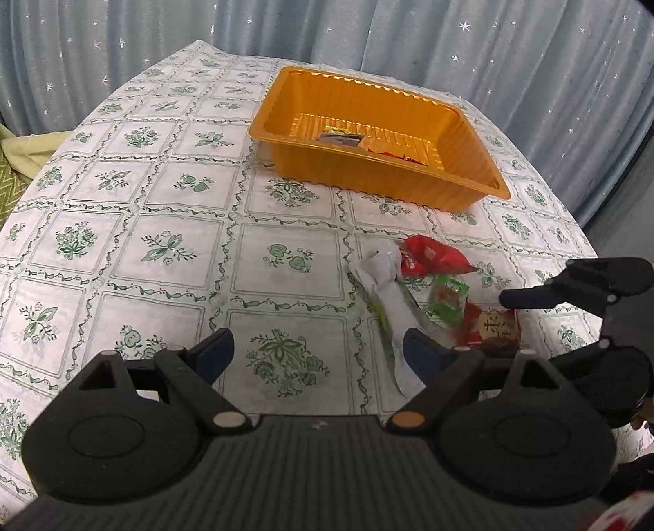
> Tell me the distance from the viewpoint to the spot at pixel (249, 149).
Roughly 335 mm.
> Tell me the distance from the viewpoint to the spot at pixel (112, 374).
Roughly 74 mm.
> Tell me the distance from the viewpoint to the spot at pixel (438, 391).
Roughly 70 mm.
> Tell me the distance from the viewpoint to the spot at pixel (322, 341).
Roughly 204 mm.
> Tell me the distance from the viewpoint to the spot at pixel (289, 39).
Roughly 644 mm.
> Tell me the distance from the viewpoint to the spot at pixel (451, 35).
Roughly 592 mm.
